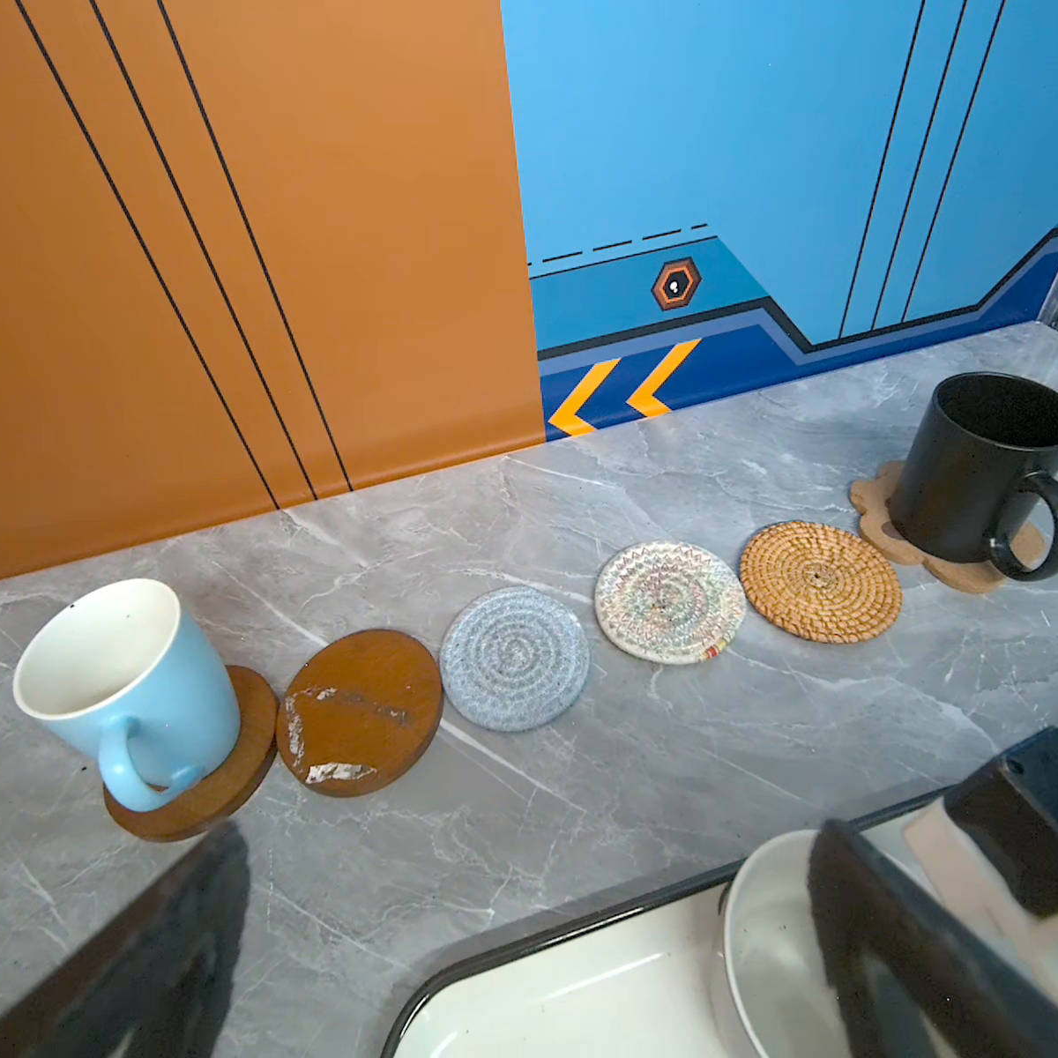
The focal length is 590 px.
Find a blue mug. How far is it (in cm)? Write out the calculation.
Pixel: (155, 692)
Opposite edges: (66, 608), (194, 783)
Size in pixels = sqrt((194 - 66)**2 + (783 - 608)**2) = 217 px
Real size ~ 11.8 cm
Distance from the camera = focal length * real size / size in pixels = 590 * 11.8 / 217 = 32.1 cm
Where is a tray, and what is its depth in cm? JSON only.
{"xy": [601, 986], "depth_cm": 28.3}
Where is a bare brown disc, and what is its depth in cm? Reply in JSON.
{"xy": [361, 707], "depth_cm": 39.1}
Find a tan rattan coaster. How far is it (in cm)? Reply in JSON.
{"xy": [819, 582], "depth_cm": 42.8}
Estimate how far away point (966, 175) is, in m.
0.543
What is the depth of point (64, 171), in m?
0.387
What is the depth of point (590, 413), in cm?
60.6
